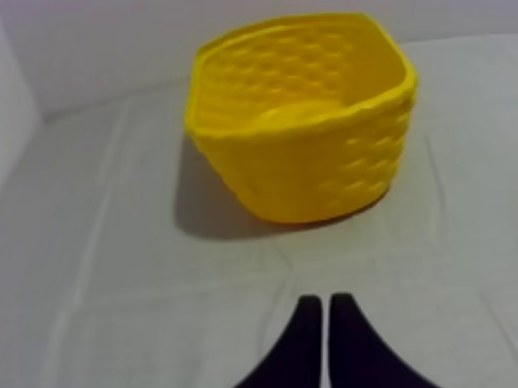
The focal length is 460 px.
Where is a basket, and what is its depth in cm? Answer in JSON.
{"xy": [299, 102], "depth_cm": 53.4}
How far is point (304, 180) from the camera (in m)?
0.360
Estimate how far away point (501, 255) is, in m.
0.354
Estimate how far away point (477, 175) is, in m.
0.431
